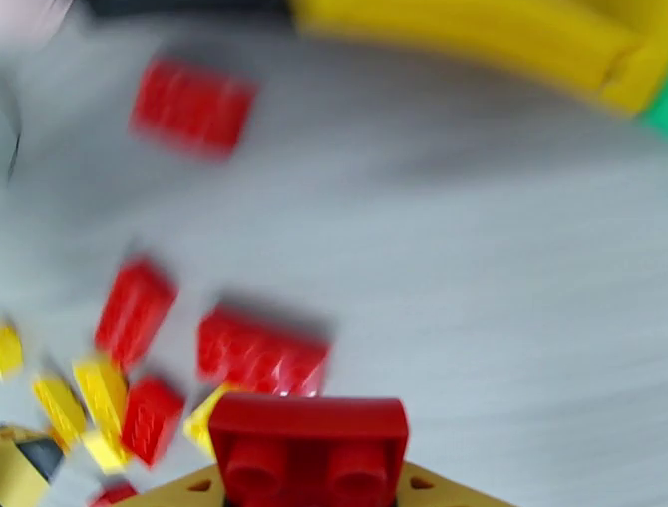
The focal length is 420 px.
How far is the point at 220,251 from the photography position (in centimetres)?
20.0

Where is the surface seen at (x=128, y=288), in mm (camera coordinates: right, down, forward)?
(-108, 17, 203)

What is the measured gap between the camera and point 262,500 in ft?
0.203

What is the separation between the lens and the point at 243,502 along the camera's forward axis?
2.48 inches

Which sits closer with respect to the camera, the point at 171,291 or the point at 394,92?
the point at 394,92

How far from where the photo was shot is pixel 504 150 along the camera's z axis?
0.488ft

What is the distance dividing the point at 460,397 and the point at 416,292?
0.056 metres

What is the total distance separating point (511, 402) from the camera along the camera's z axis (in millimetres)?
173

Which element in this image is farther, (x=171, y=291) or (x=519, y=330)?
(x=171, y=291)

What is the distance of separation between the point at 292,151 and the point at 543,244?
11.1cm

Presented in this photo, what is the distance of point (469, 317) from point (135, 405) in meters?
0.199

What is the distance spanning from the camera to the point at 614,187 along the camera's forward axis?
5.38 inches

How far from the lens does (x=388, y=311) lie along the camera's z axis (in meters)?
0.181

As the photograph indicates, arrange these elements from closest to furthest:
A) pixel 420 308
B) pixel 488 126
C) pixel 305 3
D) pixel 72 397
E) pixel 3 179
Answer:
pixel 305 3, pixel 488 126, pixel 420 308, pixel 3 179, pixel 72 397

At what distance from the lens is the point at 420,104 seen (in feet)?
0.507

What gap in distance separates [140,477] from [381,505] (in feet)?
1.041

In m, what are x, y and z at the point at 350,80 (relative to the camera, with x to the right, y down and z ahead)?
(0.007, -0.070, 0.160)

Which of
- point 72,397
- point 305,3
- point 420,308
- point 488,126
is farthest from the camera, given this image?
point 72,397

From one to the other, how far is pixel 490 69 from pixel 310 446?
0.475 feet

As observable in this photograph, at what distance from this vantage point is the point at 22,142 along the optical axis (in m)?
0.235

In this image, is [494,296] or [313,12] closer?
[313,12]

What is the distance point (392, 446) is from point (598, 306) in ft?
0.449

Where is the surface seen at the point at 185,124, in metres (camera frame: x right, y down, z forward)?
(-0.063, -0.057, 0.168)
